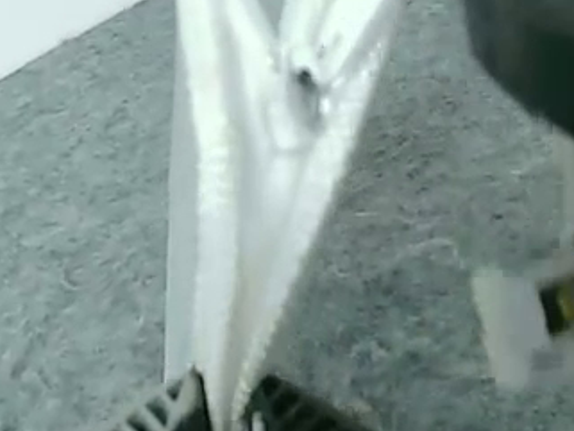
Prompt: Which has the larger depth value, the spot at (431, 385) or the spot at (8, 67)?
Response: spot at (8, 67)

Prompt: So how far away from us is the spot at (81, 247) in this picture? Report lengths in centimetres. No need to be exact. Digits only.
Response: 32

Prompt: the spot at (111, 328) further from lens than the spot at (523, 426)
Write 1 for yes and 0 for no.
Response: 1

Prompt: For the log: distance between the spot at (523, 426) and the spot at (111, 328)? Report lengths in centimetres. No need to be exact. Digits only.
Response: 15

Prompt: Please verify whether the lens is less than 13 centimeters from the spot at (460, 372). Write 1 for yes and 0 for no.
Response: 0

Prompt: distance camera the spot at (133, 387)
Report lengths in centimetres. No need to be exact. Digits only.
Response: 28

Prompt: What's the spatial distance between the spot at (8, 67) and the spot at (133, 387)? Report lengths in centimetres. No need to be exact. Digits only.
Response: 24

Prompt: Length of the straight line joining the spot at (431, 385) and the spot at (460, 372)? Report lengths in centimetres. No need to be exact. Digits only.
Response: 1

